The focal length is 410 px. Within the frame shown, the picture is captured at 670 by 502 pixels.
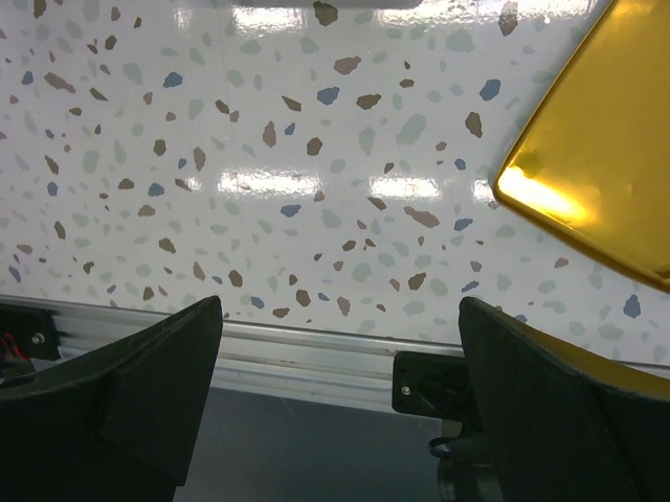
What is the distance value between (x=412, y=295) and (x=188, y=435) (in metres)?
0.279

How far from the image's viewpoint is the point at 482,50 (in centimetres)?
28.7

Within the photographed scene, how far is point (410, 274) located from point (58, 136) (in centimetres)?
35.9

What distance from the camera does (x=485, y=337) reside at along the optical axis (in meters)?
0.122

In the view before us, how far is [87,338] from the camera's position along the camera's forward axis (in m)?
0.489

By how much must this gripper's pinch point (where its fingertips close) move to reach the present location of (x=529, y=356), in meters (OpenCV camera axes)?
(0.044, 0.005, -0.056)

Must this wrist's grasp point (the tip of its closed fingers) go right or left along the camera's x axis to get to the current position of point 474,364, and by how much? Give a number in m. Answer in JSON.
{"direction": "right", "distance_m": 0.043}

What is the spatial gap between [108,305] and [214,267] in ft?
0.506

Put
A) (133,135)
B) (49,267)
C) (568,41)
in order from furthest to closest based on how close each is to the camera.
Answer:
(49,267) > (133,135) > (568,41)

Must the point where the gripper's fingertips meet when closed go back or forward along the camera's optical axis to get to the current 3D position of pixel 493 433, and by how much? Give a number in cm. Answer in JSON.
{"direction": "back", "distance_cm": 3.5}

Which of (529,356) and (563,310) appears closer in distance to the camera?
(529,356)

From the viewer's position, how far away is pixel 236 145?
355 millimetres

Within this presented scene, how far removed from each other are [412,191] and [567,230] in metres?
0.124

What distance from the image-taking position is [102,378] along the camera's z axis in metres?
0.077

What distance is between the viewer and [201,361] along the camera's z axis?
0.128m

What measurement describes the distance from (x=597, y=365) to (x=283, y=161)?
1.002 feet

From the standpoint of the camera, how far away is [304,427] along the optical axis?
0.465 meters

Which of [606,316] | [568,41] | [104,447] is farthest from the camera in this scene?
[606,316]

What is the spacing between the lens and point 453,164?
0.322 meters

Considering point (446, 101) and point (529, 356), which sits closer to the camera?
point (529, 356)

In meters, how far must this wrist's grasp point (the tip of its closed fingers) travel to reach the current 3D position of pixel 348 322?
0.256

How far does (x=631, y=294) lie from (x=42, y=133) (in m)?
0.549

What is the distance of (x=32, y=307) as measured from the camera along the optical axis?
48.3cm

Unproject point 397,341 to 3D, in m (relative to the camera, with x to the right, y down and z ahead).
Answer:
(0.052, 0.081, 0.398)

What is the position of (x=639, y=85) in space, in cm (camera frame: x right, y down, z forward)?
(20.0, -11.6, 27.4)

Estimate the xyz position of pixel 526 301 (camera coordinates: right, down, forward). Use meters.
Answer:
(0.158, 0.038, 0.354)

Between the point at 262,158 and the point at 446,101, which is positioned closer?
the point at 446,101
